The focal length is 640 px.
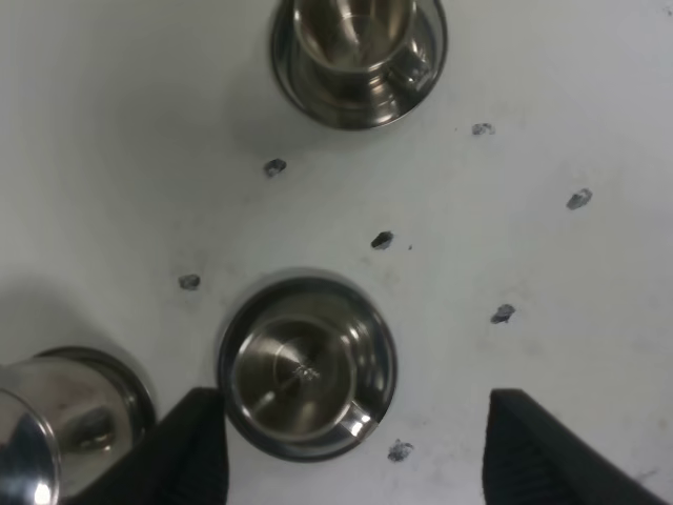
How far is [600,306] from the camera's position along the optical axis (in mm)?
324

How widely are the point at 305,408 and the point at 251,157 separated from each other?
0.447 ft

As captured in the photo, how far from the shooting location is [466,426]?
32.6 cm

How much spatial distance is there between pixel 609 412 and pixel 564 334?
44 millimetres

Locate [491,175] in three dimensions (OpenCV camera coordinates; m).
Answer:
(0.078, -0.043, 0.333)

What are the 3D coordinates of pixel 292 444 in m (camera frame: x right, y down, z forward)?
(-0.025, 0.096, 0.327)

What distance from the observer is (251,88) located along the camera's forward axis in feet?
1.14

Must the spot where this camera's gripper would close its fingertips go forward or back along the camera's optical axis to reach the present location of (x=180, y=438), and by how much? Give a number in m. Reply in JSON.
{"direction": "back", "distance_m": 0.025}

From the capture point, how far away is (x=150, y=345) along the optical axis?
34.5 centimetres

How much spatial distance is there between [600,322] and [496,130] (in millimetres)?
111

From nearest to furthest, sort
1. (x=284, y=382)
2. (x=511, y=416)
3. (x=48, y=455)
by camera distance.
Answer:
(x=511, y=416) → (x=48, y=455) → (x=284, y=382)

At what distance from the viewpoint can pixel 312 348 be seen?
1.027ft

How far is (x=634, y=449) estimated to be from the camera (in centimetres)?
31.8

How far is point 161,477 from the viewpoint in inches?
3.45

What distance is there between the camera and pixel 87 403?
29.1 centimetres

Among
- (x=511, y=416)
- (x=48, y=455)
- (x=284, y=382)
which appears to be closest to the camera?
(x=511, y=416)

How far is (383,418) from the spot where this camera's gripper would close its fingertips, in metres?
0.21

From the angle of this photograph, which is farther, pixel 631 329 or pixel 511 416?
pixel 631 329

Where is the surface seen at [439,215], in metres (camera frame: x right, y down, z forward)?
(0.051, -0.022, 0.334)

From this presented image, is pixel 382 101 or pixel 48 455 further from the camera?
pixel 382 101

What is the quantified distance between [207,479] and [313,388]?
21.4cm

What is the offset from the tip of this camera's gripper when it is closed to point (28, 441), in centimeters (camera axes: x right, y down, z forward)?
(-12.6, 4.2, 12.9)

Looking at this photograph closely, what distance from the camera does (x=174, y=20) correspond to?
1.163ft

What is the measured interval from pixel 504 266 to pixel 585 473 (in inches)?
9.70

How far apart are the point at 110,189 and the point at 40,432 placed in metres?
0.14

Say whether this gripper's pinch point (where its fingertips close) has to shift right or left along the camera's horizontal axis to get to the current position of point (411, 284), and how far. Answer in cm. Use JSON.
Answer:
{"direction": "right", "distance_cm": 3.3}

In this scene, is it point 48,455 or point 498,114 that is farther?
point 498,114
